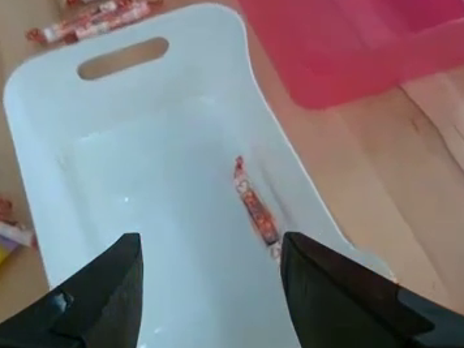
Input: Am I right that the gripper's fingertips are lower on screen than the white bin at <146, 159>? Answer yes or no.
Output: yes
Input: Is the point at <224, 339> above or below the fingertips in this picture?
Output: below
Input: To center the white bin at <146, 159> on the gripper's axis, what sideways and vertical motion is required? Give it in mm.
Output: left by 36, down by 30
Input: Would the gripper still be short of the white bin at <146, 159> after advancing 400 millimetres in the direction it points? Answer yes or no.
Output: no
